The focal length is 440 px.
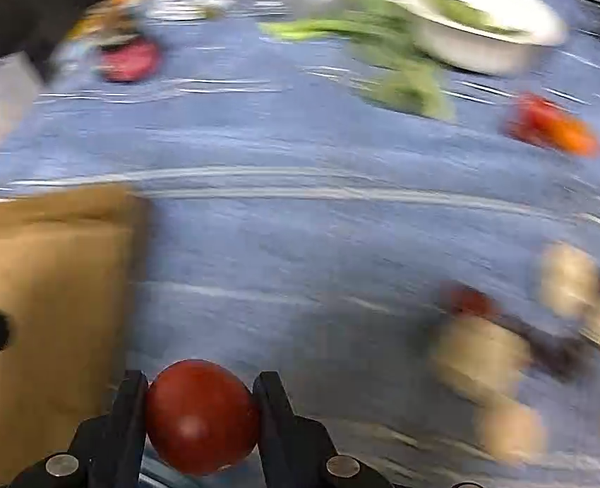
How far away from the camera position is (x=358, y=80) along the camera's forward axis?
0.337 metres

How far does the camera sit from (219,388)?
104mm

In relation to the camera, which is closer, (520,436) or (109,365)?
(520,436)

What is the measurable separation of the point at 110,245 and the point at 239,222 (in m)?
0.092

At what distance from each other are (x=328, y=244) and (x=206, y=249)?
0.250ft

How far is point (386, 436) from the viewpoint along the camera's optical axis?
188 millimetres

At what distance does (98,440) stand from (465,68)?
0.362m

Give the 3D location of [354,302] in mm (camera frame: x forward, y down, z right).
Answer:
(232, 31, 30)

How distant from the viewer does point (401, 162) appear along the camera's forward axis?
28.0 cm

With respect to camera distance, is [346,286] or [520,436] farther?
[346,286]

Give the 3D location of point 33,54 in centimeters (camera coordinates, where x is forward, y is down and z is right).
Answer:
(93.6, -53.7, -68.9)

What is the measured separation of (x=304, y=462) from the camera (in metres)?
0.082

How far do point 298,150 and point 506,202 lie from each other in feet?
0.470

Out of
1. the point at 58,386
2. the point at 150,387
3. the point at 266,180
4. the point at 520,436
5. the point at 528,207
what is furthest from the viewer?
the point at 266,180

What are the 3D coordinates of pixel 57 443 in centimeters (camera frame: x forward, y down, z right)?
(19.7, 11.4, -13.1)

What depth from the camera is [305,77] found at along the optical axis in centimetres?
35.1

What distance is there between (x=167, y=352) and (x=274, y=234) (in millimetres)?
95

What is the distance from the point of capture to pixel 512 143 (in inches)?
10.73

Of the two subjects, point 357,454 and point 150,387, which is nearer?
point 150,387

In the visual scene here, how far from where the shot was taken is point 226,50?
40.6 centimetres

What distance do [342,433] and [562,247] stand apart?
15.4cm

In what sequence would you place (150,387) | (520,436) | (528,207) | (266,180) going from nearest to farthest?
(150,387), (520,436), (528,207), (266,180)

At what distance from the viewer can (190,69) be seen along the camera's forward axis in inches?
15.64
